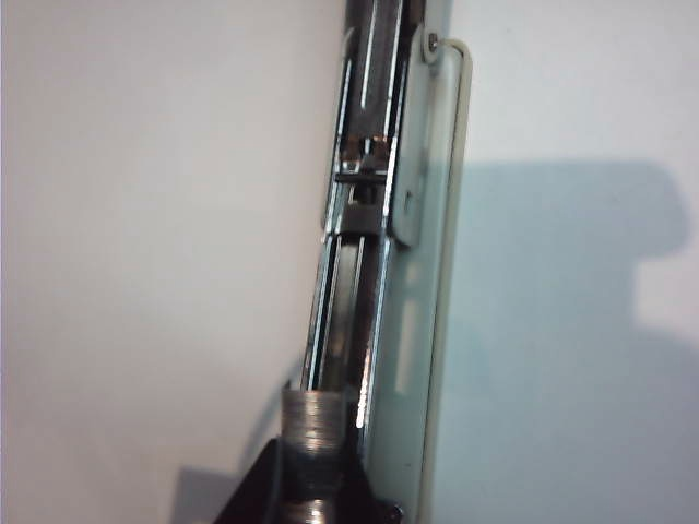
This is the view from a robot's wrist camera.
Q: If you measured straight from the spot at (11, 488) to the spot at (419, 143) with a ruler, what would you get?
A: about 19.2 centimeters
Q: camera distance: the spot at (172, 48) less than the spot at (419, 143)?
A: no
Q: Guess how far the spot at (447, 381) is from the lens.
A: about 13.4 centimeters
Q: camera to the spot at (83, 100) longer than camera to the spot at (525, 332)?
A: yes
